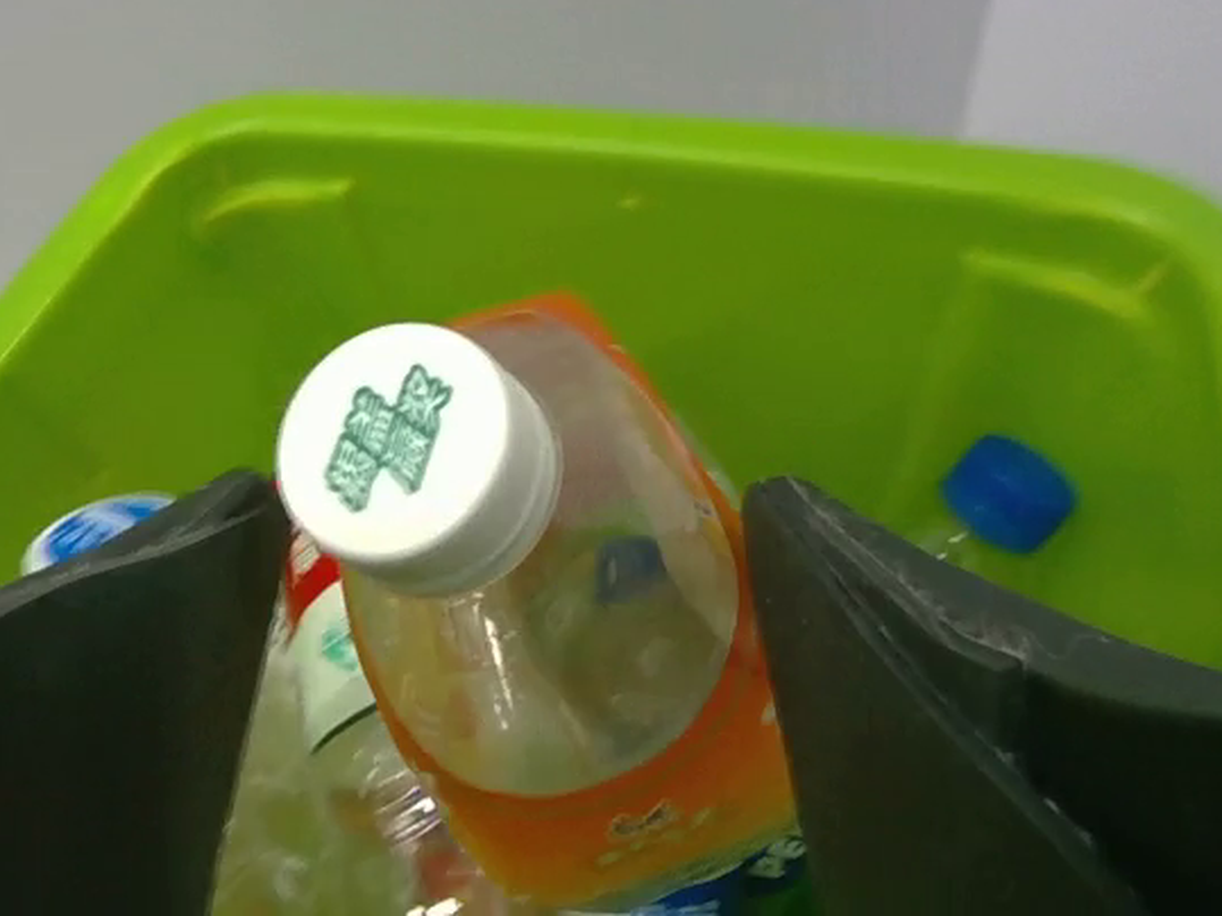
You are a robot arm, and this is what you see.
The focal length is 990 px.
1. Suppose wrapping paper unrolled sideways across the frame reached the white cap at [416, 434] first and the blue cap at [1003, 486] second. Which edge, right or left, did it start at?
left
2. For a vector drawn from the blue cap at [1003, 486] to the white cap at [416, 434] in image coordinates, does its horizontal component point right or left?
left
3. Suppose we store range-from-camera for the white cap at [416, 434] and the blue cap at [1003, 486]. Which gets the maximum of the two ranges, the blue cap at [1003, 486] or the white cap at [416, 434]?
the blue cap
